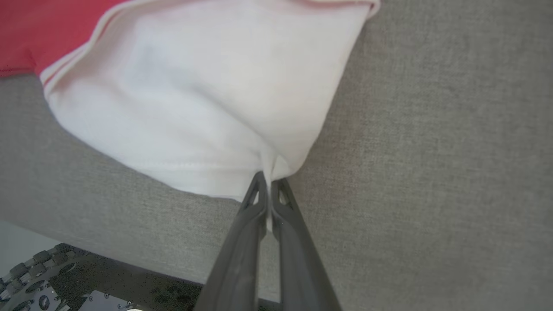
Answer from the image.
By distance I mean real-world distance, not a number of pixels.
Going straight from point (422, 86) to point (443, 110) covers 0.013 meters.
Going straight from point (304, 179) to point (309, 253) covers 0.041 meters.
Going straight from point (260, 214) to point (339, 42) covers 0.074 meters.
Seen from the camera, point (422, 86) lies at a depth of 0.085 meters.
